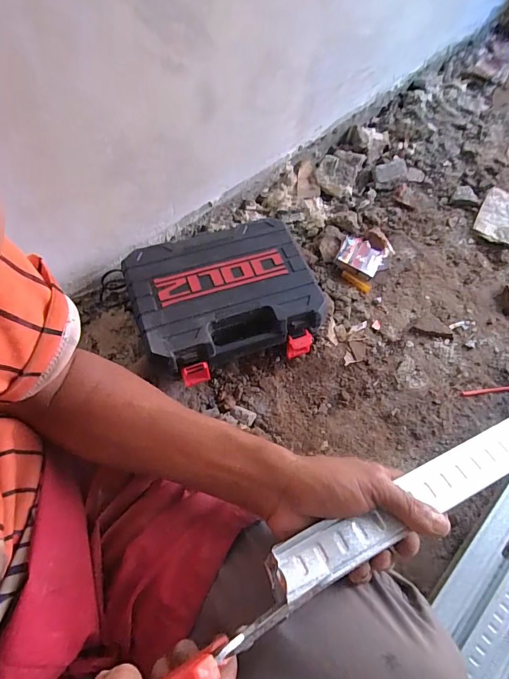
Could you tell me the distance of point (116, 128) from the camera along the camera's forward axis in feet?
1.764

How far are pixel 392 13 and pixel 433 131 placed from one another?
0.283 metres

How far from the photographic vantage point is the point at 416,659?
0.230 metres

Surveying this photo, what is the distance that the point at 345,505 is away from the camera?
24.8cm

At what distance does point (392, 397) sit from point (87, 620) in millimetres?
542

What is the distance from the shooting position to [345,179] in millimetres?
876

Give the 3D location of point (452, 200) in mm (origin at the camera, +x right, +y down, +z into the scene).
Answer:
(462, -320, 881)

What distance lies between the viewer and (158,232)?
2.377 feet

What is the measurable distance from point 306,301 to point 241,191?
1.142 feet

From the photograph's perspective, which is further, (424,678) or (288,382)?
(288,382)

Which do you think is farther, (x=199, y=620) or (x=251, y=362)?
(x=251, y=362)

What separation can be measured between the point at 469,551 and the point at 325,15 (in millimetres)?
859

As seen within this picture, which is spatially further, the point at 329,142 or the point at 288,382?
the point at 329,142

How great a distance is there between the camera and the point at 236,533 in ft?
0.958

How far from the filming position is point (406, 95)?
98.4 centimetres

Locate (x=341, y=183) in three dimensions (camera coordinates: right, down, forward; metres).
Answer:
(0.200, -0.352, 0.877)

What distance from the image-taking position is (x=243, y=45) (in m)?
0.604

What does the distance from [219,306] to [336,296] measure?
270mm

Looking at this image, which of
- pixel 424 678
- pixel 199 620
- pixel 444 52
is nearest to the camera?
pixel 424 678

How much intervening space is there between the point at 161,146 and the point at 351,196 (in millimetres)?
454

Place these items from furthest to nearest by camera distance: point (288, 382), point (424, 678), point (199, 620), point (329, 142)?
1. point (329, 142)
2. point (288, 382)
3. point (199, 620)
4. point (424, 678)

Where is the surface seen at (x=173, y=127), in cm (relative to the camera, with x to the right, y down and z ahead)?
(-12.3, -32.4, 60.7)

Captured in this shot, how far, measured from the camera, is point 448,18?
3.024 feet
